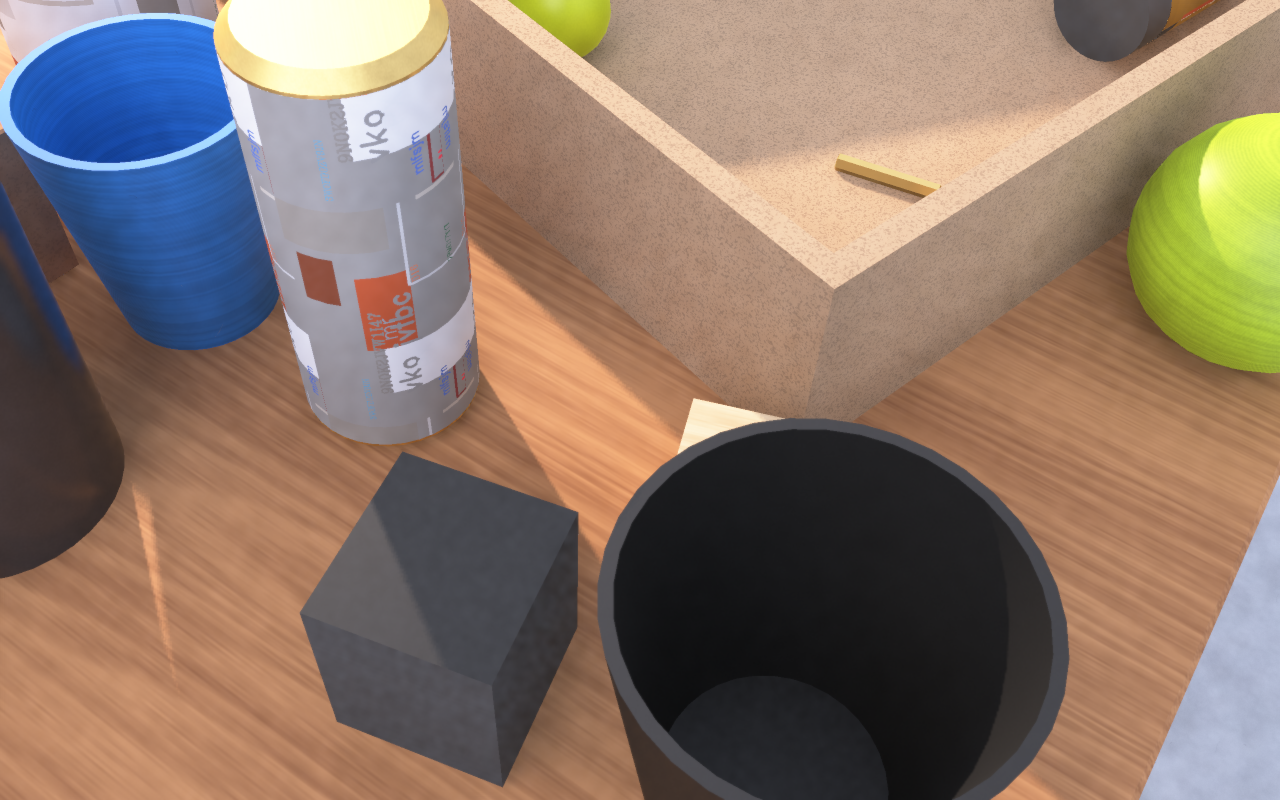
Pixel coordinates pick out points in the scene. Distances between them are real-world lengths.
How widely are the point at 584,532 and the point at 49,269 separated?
200 millimetres

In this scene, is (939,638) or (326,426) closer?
(939,638)

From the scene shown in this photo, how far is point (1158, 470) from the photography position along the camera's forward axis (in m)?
0.375

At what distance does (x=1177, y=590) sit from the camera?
34.8 cm

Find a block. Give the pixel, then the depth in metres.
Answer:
[447,615], 0.271 metres

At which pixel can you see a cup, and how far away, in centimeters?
(827, 622), 30.3 centimeters

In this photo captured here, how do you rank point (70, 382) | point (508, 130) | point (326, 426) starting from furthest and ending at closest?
point (508, 130) > point (326, 426) > point (70, 382)

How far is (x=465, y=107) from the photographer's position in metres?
0.426

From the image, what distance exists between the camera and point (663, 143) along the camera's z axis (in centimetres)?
34.6

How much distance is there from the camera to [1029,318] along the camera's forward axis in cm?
41.4

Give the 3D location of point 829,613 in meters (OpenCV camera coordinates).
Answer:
(0.046, 0.052, 0.301)

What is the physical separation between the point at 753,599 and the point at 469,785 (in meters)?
0.084

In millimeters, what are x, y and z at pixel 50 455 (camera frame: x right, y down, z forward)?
(-153, 14, 318)

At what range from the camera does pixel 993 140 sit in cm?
46.8

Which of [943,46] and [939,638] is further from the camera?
[943,46]

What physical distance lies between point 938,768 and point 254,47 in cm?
21.9

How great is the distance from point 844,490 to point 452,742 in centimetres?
11.1

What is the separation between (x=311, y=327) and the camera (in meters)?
0.329

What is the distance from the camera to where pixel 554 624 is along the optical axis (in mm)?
303
